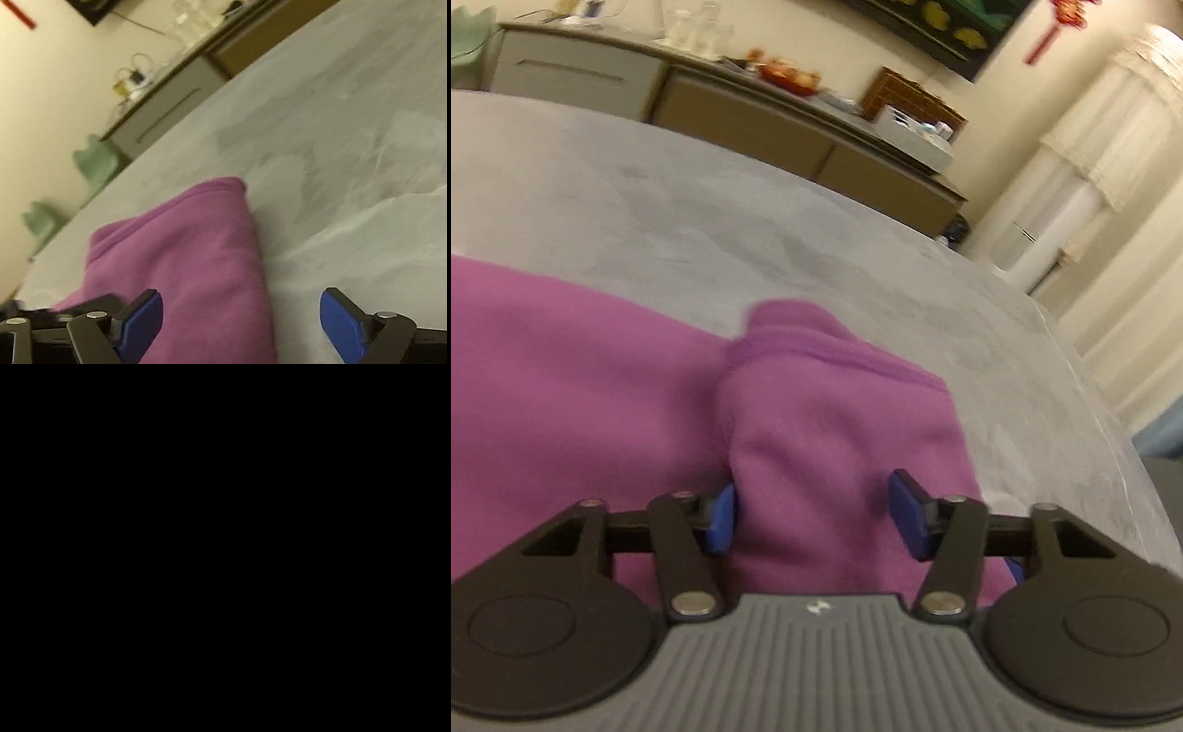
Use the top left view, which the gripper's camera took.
The extra depth of the surface at [132, 84] over the surface at [426, 358] is 1.54 m.
Checking the surface at [180, 21] against the surface at [427, 344], the farther from the camera turns out to be the surface at [180, 21].
The surface at [76, 124] and the surface at [10, 220] differ in depth, and the closer of them is the surface at [76, 124].
Measured from the camera, the surface at [74, 81] is 1.71 m away.
The real-world distance between the surface at [74, 81] and the surface at [427, 344] is approximately 1.90 m.
In the real scene, the surface at [10, 220] and the surface at [132, 84] are separated by 1.40 m, point to point.
